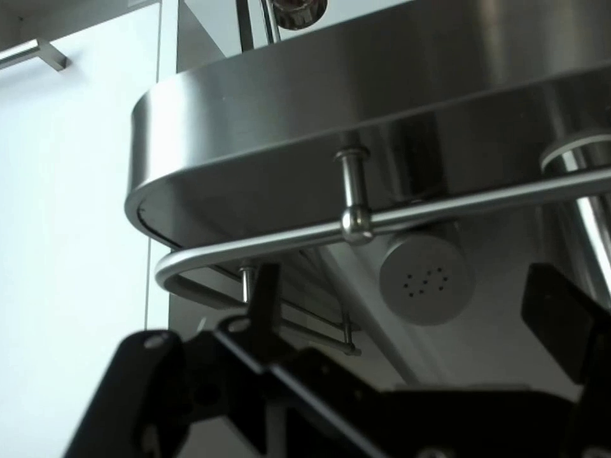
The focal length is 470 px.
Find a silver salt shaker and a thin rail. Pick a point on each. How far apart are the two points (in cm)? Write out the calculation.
Silver salt shaker: pixel (426, 280), depth ≈ 17.6 cm
Thin rail: pixel (475, 200), depth ≈ 16.3 cm
Difference in the image plane ≈ 3.2 cm
Depth difference = 17.6 - 16.3 = 1.3 cm
Total distance = √(difference in the image plane² + depth difference²) = √(3.2² + 1.3²) = 3.5 cm
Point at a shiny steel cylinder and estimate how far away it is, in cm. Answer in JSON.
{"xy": [609, 235], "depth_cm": 17.8}
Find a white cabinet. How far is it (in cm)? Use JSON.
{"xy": [28, 210], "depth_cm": 44.5}
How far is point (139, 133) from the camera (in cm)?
21.1
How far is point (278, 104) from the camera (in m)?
0.181
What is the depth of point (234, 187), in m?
0.206
